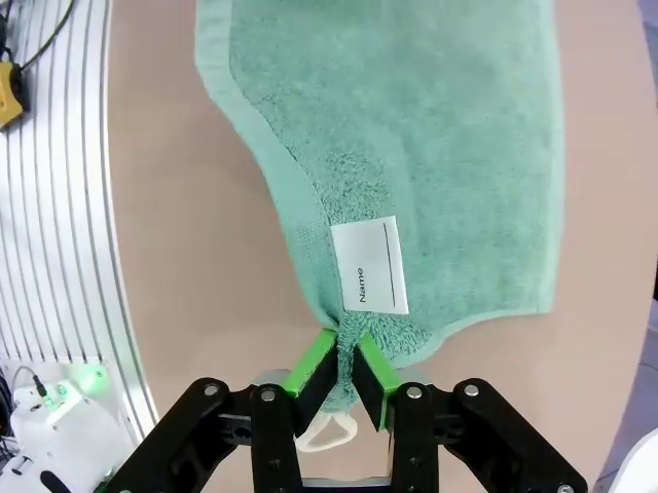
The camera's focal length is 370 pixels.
How far off is the point at (15,141) from whoever took this picture in inches? Tell me briefly. -> Estimated at 14.9 inches.
Is it the point at (561,178) or the point at (311,31) that's closer to the camera? Tell me briefly. -> The nearer one is the point at (311,31).
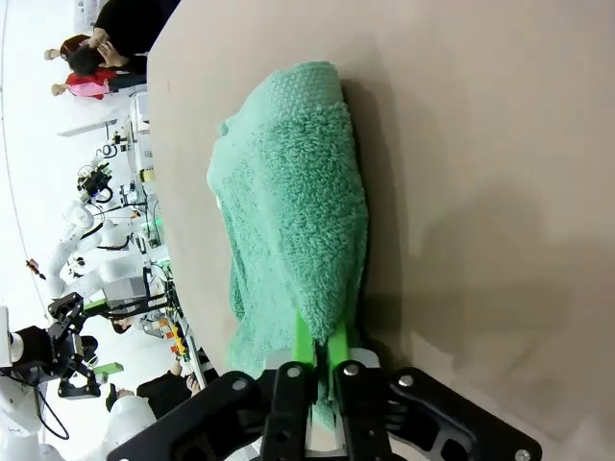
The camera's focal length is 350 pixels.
How far off is the towel @ (293,220) from whoever took this picture in inches? Tell me briefly. -> Estimated at 4.9 inches.
Is it the point at (394,381) or the point at (381,168) that's closer to the camera? Tell me briefly. -> The nearer one is the point at (394,381).
